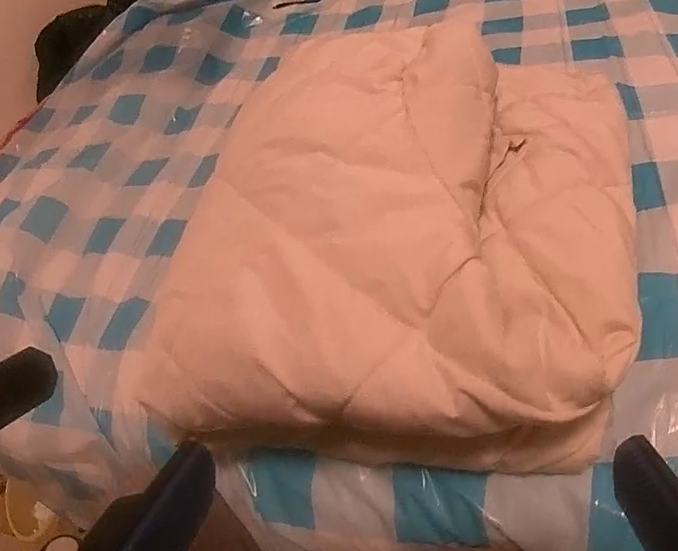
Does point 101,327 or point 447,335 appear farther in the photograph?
point 101,327

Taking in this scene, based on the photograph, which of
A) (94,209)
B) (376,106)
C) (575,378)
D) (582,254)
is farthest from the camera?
(94,209)

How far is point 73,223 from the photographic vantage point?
56.0 centimetres

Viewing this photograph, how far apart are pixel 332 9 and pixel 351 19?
0.195ft

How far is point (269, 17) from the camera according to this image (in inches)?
29.97

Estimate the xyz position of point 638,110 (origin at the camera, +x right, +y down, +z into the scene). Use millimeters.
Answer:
(247, -147, 343)

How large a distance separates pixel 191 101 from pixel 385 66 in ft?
1.609

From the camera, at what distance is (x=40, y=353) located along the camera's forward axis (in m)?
0.146

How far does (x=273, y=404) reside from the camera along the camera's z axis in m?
0.212

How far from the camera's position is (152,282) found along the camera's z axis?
1.555 feet

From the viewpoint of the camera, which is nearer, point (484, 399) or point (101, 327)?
point (484, 399)

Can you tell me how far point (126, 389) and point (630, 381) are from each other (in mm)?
386

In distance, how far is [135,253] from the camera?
1.689 feet

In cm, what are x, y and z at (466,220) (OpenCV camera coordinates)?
(5.8, -2.6, 22.0)

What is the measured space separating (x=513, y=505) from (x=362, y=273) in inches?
5.52

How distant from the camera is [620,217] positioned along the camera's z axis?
0.720 ft

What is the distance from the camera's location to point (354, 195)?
0.240 m

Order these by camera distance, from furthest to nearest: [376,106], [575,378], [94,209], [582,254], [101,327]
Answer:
[94,209]
[101,327]
[376,106]
[582,254]
[575,378]

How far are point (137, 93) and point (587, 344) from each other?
724mm

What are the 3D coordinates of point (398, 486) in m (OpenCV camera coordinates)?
(0.031, 0.117, 0.255)

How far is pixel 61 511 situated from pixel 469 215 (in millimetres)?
583

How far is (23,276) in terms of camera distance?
51.2 centimetres

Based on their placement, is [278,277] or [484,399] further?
[278,277]
